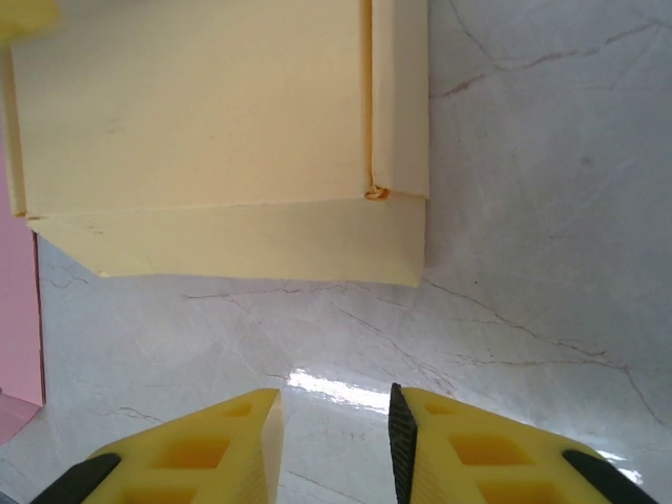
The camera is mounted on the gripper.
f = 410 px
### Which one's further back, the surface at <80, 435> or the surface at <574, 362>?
The surface at <80, 435>

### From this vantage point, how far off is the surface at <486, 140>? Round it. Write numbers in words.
Twelve centimetres

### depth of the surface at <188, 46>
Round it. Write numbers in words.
Eleven centimetres

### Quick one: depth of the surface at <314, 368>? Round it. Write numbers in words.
Fifteen centimetres

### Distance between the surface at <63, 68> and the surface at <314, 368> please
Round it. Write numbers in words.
Thirteen centimetres

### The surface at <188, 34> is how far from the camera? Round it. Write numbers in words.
Eleven centimetres

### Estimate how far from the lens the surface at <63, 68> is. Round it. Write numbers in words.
Fourteen centimetres

